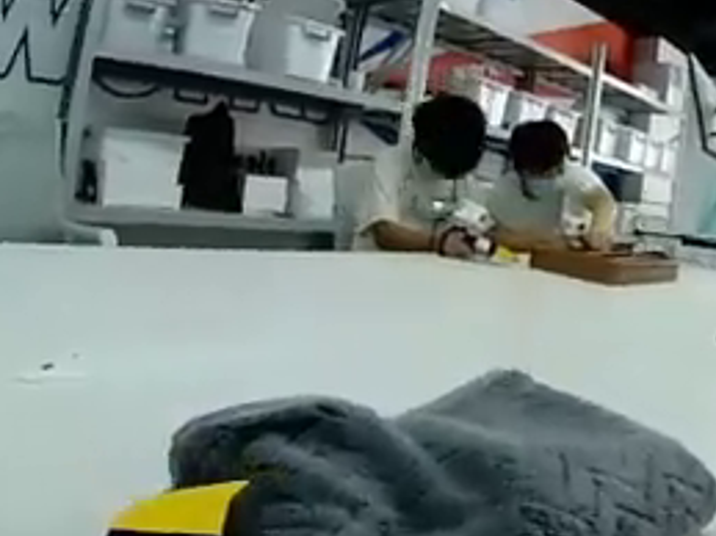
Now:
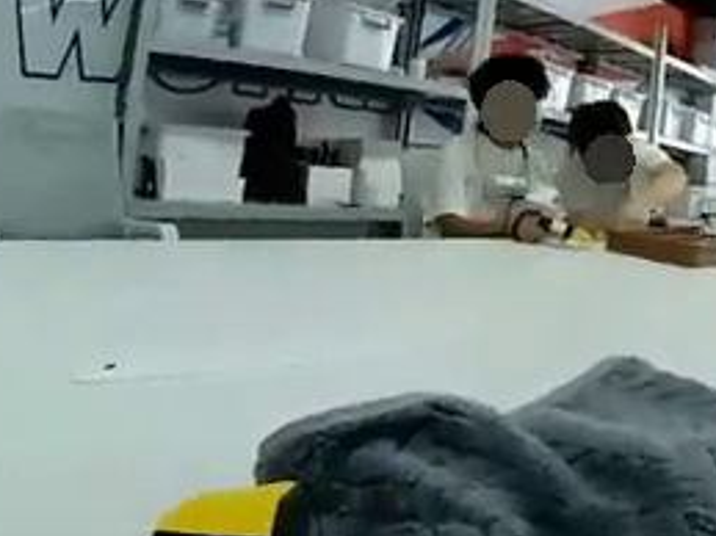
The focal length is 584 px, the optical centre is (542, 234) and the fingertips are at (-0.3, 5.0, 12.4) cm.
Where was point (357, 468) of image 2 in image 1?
[251, 457]
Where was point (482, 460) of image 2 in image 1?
[360, 454]
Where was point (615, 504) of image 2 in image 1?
[468, 496]
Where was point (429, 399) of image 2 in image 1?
[318, 401]
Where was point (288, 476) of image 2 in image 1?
[196, 462]
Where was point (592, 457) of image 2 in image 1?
[456, 456]
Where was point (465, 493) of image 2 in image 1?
[340, 480]
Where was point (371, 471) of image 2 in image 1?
[263, 459]
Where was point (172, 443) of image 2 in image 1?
[104, 440]
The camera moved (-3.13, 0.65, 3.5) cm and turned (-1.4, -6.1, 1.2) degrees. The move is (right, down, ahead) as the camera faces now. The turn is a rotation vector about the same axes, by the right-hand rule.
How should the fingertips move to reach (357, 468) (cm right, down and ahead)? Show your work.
In image 1: (251, 457)
Lens distortion: too large to triangulate
Depth by eye ≈ 19.6 cm
Right of the camera ≈ -6.8 cm
Down from the camera ≈ 8.7 cm
Offset = (right, down, depth) - fingertips = (-6.8, 8.7, 19.6) - (-0.3, 5.0, 12.4) = (-6.5, 3.7, 7.2) cm
Is that point where the fingertips would close? no
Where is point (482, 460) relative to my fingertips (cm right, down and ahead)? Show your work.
In image 1: (360, 454)
Lens distortion: too large to triangulate
Depth by eye ≈ 21.8 cm
Right of the camera ≈ -2.4 cm
Down from the camera ≈ 8.9 cm
Offset = (right, down, depth) - fingertips = (-2.4, 8.9, 21.8) - (-0.3, 5.0, 12.4) = (-2.1, 3.9, 9.4) cm
Is that point where the fingertips would close? no
